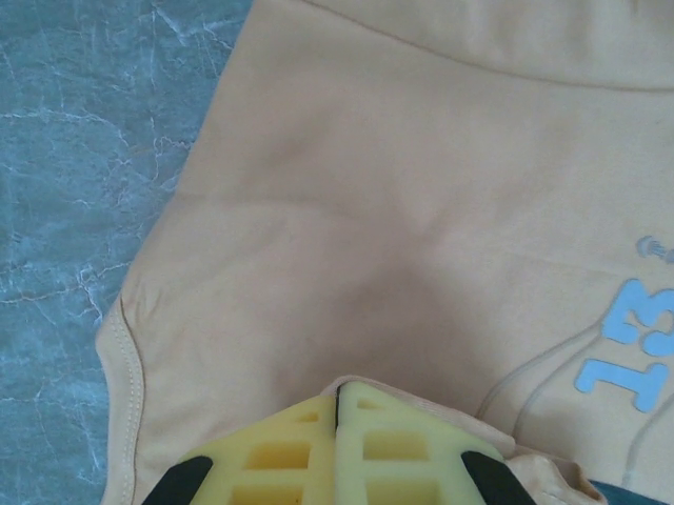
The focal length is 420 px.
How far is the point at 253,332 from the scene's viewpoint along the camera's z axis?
15.3 cm

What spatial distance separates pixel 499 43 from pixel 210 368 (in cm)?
15.1

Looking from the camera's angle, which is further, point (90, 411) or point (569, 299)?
point (90, 411)

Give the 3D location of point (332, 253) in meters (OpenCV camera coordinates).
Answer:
(0.000, 0.000, 0.147)

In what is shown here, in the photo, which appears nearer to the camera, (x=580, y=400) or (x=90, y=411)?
(x=580, y=400)

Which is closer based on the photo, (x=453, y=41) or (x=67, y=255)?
(x=453, y=41)

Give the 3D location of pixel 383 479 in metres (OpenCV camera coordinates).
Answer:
(0.007, 0.032, 0.058)

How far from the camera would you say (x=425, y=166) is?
0.458 ft

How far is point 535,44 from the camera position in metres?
0.131

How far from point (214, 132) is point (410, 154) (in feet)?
0.227

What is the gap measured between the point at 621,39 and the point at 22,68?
0.205m

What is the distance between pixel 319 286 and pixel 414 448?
0.085m

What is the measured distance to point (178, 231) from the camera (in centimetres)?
15.1

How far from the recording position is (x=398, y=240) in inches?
5.69

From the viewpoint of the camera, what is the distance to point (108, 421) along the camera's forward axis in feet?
0.557

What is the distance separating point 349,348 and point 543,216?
0.082m

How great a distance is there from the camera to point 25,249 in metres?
0.161

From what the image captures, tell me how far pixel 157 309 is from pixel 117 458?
68 mm

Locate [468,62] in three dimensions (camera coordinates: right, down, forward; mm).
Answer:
(44, -62, 134)

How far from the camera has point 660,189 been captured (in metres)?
0.135

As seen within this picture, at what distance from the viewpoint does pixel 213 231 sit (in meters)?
0.148
